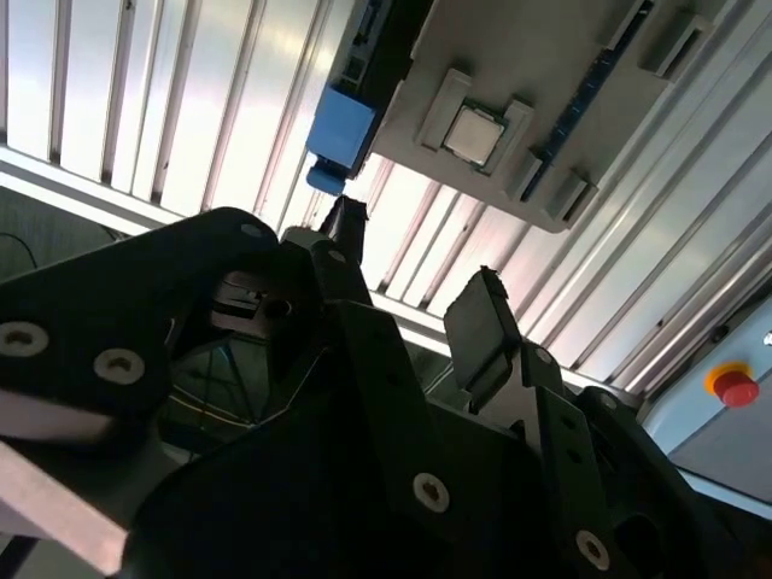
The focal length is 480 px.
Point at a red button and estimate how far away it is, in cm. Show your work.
Pixel: (736, 389)
Endpoints: (723, 402), (748, 376)
Span in the image = √((748 − 723)² + (402 − 376)²) = 36 px
Physical span ≈ 2.8 cm
Distance = focal length × physical span ÷ span in the image = 480 × 2.8 ÷ 36 = 37.3 cm
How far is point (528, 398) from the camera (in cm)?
10.0
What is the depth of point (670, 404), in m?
0.415
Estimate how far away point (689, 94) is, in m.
0.323
